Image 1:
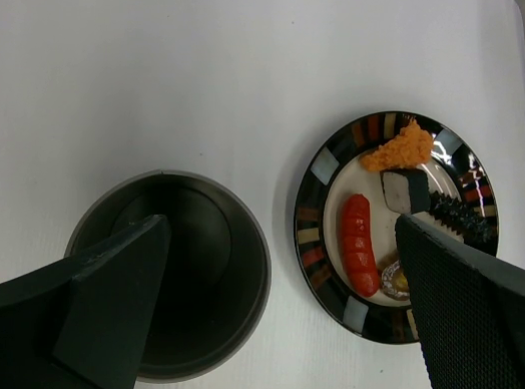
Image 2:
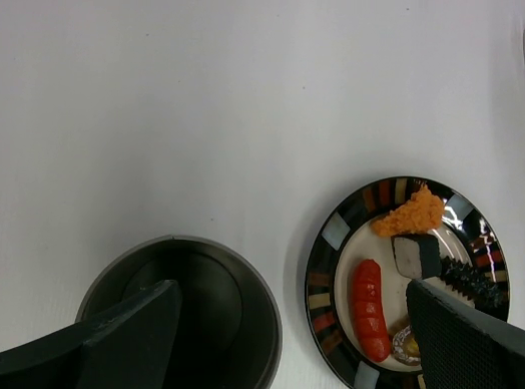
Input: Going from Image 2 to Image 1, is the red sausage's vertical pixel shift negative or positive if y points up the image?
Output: positive
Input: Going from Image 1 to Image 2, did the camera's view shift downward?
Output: no
